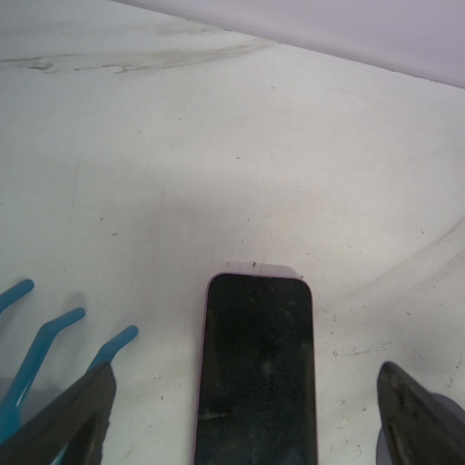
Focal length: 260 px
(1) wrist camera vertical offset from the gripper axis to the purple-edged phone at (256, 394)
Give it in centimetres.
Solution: Down by 6.3 centimeters.
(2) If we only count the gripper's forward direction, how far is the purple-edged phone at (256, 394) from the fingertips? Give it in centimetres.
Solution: 3.4 centimeters.
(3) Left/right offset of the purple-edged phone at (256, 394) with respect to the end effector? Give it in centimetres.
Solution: Right by 0.4 centimeters.
